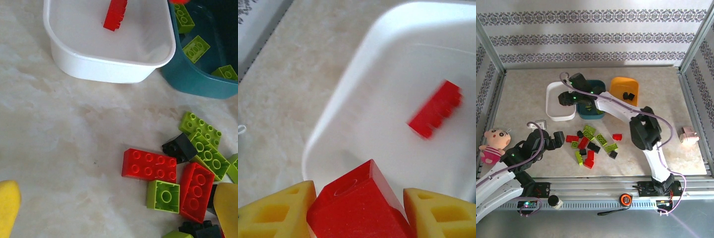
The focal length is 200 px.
Work out how far left or right the dark teal tub at (x=208, y=87) is from the claw. (Unit: meters) Answer: Right by 0.129 metres
By how much should the gripper move forward to bring its tips level with the dark teal tub at (x=208, y=87)? (Unit: meters) Answer: 0.200 metres
